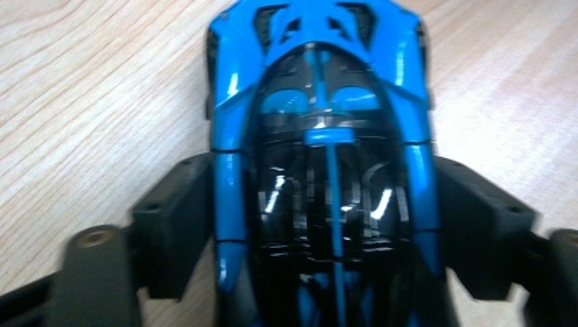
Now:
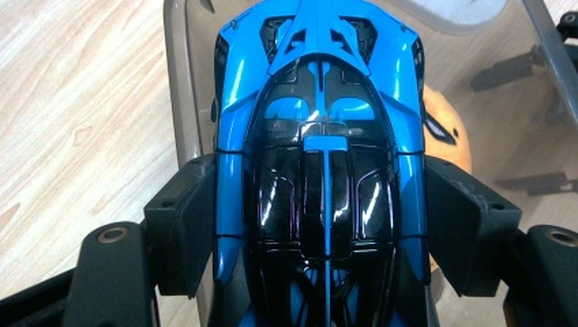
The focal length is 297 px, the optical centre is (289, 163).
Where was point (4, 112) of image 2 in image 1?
out of view
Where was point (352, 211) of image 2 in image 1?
moved
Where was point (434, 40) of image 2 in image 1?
out of view
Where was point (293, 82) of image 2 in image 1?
moved
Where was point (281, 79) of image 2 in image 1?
moved
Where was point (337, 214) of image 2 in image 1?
moved
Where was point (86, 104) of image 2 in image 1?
out of view
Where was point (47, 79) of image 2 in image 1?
out of view
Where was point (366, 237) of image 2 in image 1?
moved
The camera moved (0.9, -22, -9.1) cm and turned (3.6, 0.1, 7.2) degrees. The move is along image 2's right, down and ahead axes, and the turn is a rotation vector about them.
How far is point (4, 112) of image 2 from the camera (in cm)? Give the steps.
Same point in image 1: out of view, so can't triangulate
Depth ≈ 26.2 cm
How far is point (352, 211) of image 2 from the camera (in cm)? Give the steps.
Same point in image 1: it moved, so can't triangulate
Depth ≈ 8.1 cm
